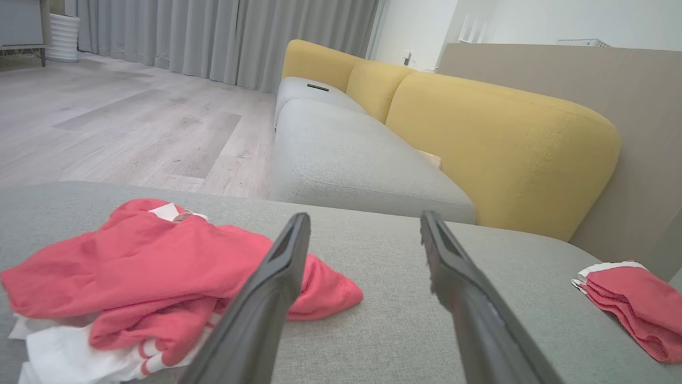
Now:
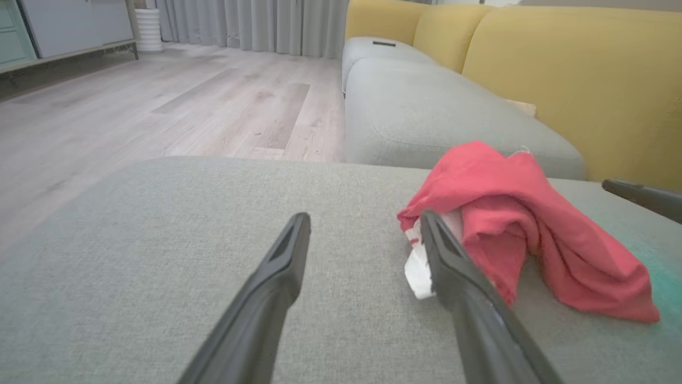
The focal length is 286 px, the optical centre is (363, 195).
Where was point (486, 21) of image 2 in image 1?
[407, 81]
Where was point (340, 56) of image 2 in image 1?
[275, 92]
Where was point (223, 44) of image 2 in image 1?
[150, 62]
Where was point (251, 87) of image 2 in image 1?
[176, 112]
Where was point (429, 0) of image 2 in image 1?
[363, 54]
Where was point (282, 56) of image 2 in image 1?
[215, 83]
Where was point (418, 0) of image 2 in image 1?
[353, 51]
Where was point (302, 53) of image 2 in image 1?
[236, 83]
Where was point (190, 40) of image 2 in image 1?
[111, 54]
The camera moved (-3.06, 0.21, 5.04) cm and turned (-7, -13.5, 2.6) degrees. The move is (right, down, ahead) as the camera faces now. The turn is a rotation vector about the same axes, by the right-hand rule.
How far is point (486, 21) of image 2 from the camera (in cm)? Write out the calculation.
In image 1: (407, 81)
Lens distortion: small
With the camera's turn undone = (407, 81) rotated by (7, 13.5, -2.6) degrees = (478, 25)
Parallax in x = 478 - 486 = -8 px, too small to triangulate
Depth by eye ~ 133.0 cm
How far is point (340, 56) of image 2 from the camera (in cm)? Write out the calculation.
In image 1: (275, 92)
Lens distortion: small
With the camera's turn undone = (275, 92) rotated by (7, 13.5, -2.6) degrees = (337, 59)
Parallax in x = 337 - 340 = -3 px, too small to triangulate
Depth by eye ~ 339.4 cm
